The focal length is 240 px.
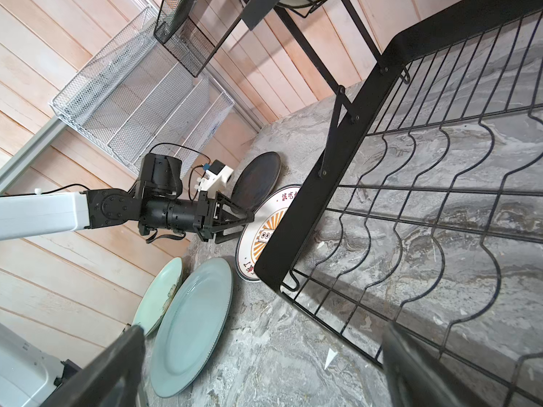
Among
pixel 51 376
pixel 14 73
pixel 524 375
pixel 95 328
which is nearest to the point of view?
pixel 524 375

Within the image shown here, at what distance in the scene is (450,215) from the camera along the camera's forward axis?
24.5 cm

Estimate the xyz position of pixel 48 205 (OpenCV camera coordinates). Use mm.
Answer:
(-327, 3, 343)

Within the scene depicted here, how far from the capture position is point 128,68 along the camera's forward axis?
60.3 centimetres

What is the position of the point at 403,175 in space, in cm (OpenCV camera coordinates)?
(16.4, -3.2, 31.0)

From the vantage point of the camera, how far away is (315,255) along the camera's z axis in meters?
0.34

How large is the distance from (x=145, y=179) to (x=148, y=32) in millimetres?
412

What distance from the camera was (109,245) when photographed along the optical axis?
0.67 metres

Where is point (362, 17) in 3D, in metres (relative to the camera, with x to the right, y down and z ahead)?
(0.173, -0.333, 0.466)

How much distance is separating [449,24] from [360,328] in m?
0.39

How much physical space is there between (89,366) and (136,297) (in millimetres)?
762

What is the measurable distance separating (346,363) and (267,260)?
0.13 meters

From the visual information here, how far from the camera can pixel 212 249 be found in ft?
1.92

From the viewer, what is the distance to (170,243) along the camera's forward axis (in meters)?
0.76

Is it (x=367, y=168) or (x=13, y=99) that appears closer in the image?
(x=367, y=168)

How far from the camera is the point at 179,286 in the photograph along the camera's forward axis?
576 mm

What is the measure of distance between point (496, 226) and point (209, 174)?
41.3cm

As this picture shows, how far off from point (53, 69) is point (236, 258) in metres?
0.65

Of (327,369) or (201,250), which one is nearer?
(327,369)

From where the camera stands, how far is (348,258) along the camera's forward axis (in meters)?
0.30

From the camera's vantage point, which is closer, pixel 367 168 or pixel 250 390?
pixel 250 390

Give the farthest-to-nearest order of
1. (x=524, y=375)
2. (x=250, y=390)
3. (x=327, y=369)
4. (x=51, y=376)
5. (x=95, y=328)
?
(x=95, y=328) → (x=51, y=376) → (x=250, y=390) → (x=327, y=369) → (x=524, y=375)

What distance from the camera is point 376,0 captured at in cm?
43.3
